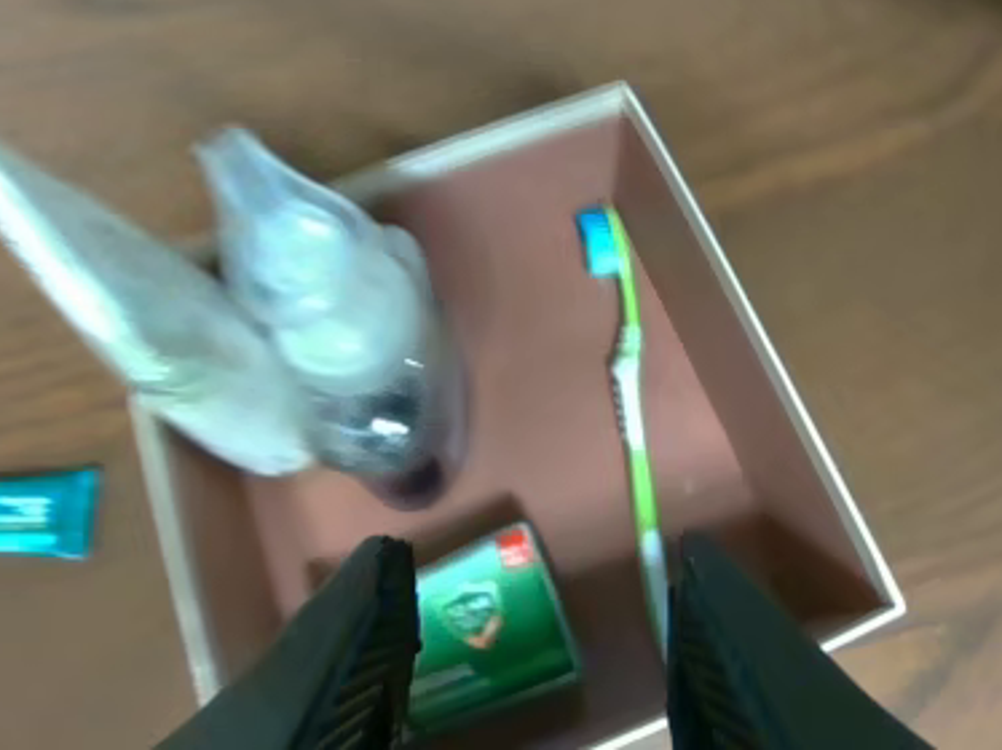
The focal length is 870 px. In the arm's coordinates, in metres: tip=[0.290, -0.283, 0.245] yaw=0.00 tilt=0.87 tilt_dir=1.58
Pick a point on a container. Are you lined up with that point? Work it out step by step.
Container: at (518, 295)
Spot straight below the gripper: (524, 630)
Error right in the picture ≈ -0.004 m
Error up in the picture ≈ 0.135 m
Picture right, in the arm's axes = (cos(yaw), sin(yaw)) = (cos(0.00), sin(0.00)) = (1.000, 0.000)
Picture up, in the arm's axes = (-sin(yaw), cos(yaw)) = (0.000, 1.000)
Move = error right * picture right + error up * picture up = -0.004 * (1.000, 0.000) + 0.135 * (0.000, 1.000) = (-0.004, 0.135) m
New position = tip + move = (0.290, -0.283) + (-0.004, 0.135) = (0.286, -0.148) m
Distance to move = sqrt((-0.004)^2 + 0.135^2) = 0.135 m
Lined up (within 0.02 m)? 0.135 >= 0.02, so no
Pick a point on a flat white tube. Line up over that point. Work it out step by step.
Flat white tube: at (57, 255)
Spot straight below the gripper: (524, 630)
Error right in the picture ≈ -0.097 m
Error up in the picture ≈ 0.067 m
Picture right, in the arm's axes = (cos(yaw), sin(yaw)) = (cos(0.00), sin(0.00)) = (1.000, 0.000)
Picture up, in the arm's axes = (-sin(yaw), cos(yaw)) = (0.000, 1.000)
Move = error right * picture right + error up * picture up = -0.097 * (1.000, 0.000) + 0.067 * (0.000, 1.000) = (-0.097, 0.067) m
New position = tip + move = (0.290, -0.283) + (-0.097, 0.067) = (0.193, -0.216) m
Distance to move = sqrt((-0.097)^2 + 0.067^2) = 0.118 m
Lined up to begin with (within 0.02 m)? 0.118 >= 0.02, so no
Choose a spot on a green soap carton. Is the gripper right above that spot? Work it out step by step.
Green soap carton: at (499, 617)
Spot straight below the gripper: (524, 630)
Error right in the picture ≈ -0.009 m
Error up in the picture ≈ 0.004 m
Picture right, in the arm's axes = (cos(yaw), sin(yaw)) = (cos(0.00), sin(0.00)) = (1.000, 0.000)
Picture up, in the arm's axes = (-sin(yaw), cos(yaw)) = (0.000, 1.000)
Move = error right * picture right + error up * picture up = -0.009 * (1.000, 0.000) + 0.004 * (0.000, 1.000) = (-0.009, 0.004) m
New position = tip + move = (0.290, -0.283) + (-0.009, 0.004) = (0.281, -0.279) m
Distance to move = sqrt((-0.009)^2 + 0.004^2) = 0.010 m
Lined up (within 0.02 m)? 0.010 < 0.02, so yes
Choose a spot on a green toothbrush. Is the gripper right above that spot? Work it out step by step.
Green toothbrush: at (633, 429)
Spot straight below the gripper: (524, 630)
Error right in the picture ≈ 0.043 m
Error up in the picture ≈ 0.076 m
Picture right, in the arm's axes = (cos(yaw), sin(yaw)) = (cos(0.00), sin(0.00)) = (1.000, 0.000)
Picture up, in the arm's axes = (-sin(yaw), cos(yaw)) = (0.000, 1.000)
Move = error right * picture right + error up * picture up = 0.043 * (1.000, 0.000) + 0.076 * (0.000, 1.000) = (0.043, 0.076) m
New position = tip + move = (0.290, -0.283) + (0.043, 0.076) = (0.333, -0.207) m
Distance to move = sqrt(0.043^2 + 0.076^2) = 0.087 m
Lined up (within 0.02 m)? 0.087 >= 0.02, so no
